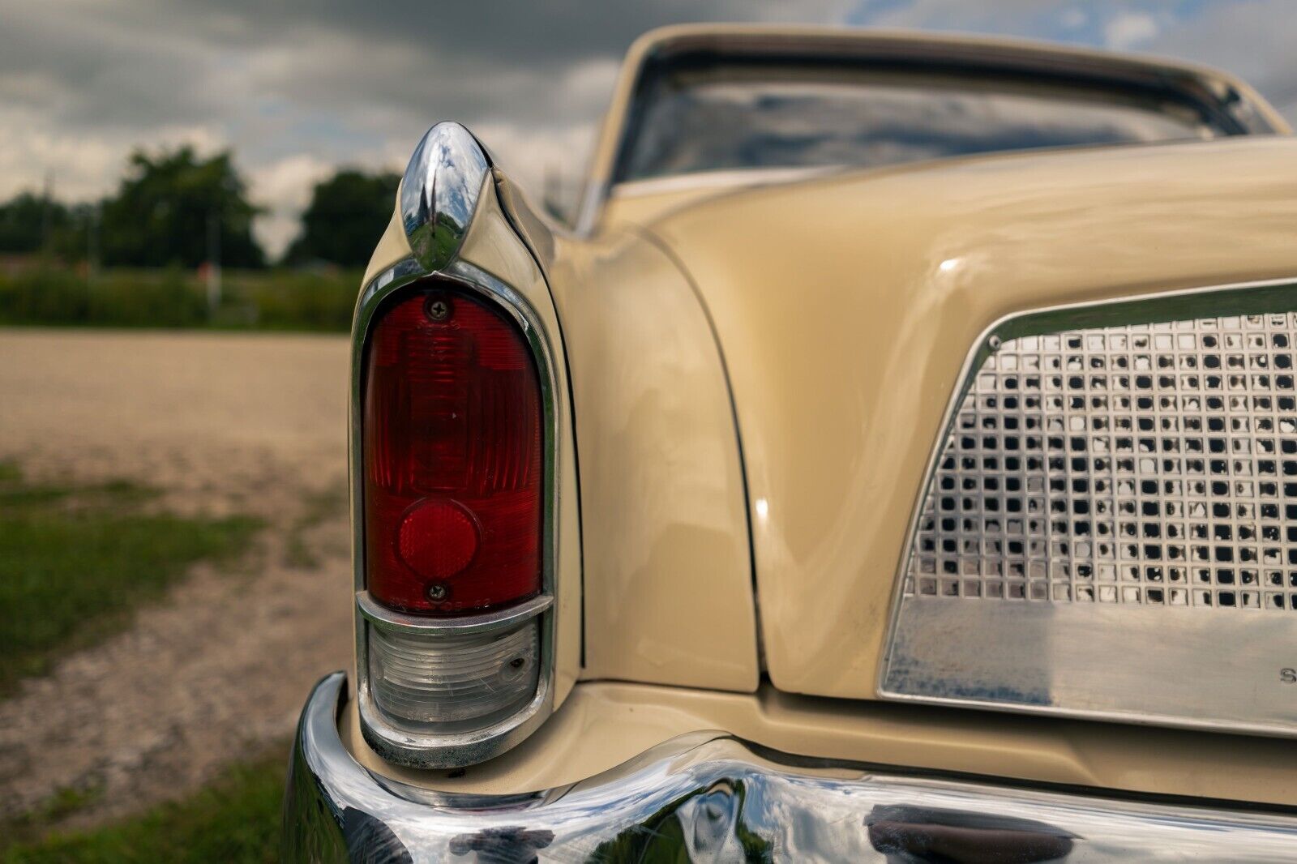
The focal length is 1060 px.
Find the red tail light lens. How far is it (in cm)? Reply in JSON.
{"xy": [451, 457], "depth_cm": 67.0}
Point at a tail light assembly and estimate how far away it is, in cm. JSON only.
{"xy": [454, 523], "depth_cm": 67.3}
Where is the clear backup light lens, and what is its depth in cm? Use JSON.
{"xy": [454, 677], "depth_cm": 66.1}
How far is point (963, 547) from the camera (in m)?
0.712
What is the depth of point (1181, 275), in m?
0.695
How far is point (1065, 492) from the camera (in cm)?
70.2
